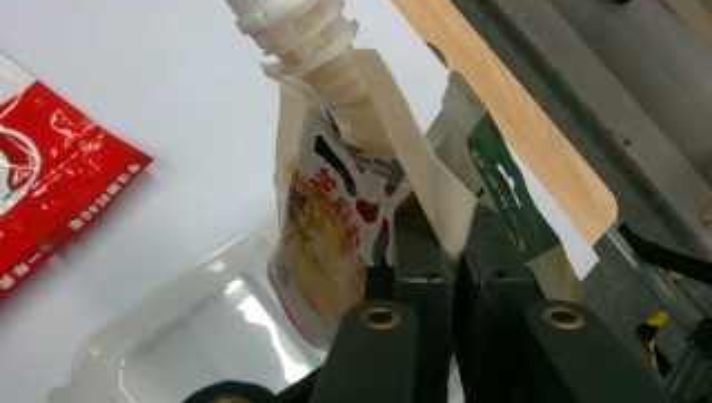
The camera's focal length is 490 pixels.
The spot at pixel [684, 181] appears at a camera distance of 4.6 feet.
For the spot at pixel [644, 223] versus the spot at pixel [125, 1], closer to the camera is the spot at pixel [125, 1].
The spot at pixel [99, 59] and the spot at pixel [619, 172] are 4.4 feet apart.
As for the spot at pixel [99, 59] and the spot at pixel [12, 261], the farther away is the spot at pixel [99, 59].
Measured from the camera, the spot at pixel [619, 172] is 4.4 feet away.
